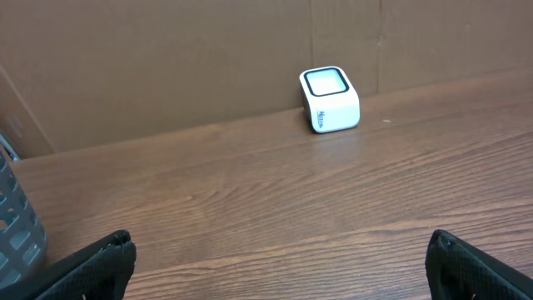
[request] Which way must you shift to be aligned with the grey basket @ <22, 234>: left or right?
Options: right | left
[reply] left
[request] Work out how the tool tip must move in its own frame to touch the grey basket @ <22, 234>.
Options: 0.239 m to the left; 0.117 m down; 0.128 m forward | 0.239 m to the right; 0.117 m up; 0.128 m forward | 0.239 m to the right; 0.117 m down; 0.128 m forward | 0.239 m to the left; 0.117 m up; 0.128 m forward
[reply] 0.239 m to the left; 0.117 m down; 0.128 m forward
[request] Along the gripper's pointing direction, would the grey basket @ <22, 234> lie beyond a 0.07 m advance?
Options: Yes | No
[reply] Yes
